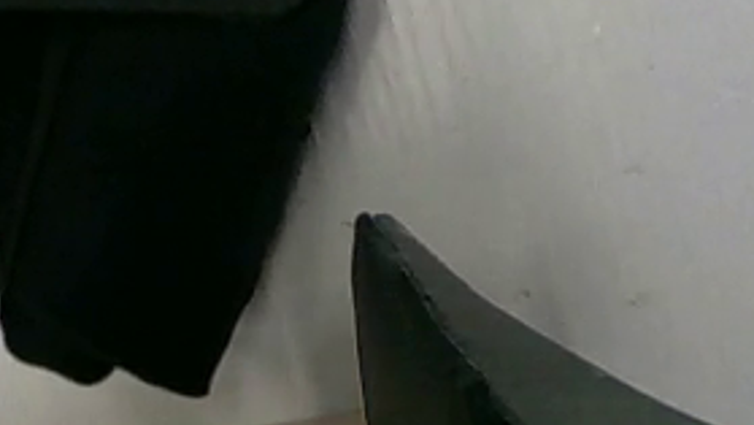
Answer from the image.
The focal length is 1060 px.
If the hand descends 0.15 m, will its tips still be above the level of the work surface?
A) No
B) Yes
A)
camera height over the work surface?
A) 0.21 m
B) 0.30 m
A)
